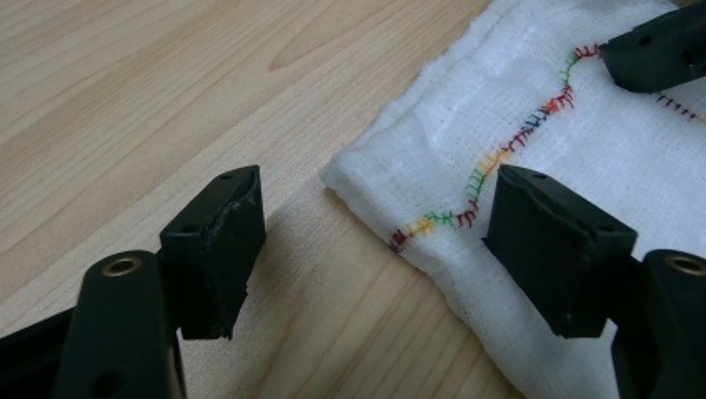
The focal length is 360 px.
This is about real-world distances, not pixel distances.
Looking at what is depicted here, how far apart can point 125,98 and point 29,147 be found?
0.107 feet

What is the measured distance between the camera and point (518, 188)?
0.077 metres

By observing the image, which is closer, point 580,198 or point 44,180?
point 580,198

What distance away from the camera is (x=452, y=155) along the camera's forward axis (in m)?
0.095

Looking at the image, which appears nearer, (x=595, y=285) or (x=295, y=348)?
(x=595, y=285)

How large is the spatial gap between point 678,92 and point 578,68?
3.2cm

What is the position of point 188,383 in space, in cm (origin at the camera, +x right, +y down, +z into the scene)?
(-4.2, 4.7, 9.2)

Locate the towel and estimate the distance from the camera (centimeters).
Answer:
(585, 140), 10.3 centimeters

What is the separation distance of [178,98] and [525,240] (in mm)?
116

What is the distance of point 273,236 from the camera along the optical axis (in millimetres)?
107

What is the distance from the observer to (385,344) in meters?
0.096

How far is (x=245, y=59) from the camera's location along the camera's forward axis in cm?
13.1

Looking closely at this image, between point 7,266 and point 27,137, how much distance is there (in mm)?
43

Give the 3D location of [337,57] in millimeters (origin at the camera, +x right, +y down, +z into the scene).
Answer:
(-6, -52, 132)

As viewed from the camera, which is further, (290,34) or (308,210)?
(290,34)

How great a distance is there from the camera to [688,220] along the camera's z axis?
92 mm

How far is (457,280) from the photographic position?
0.086m

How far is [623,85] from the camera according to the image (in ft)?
0.389
